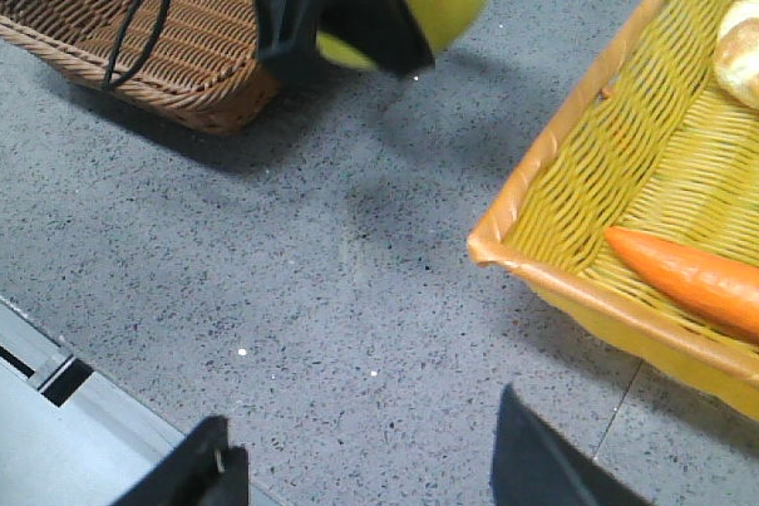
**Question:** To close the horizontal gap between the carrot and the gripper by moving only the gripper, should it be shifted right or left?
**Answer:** right

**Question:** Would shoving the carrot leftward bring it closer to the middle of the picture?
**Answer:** yes

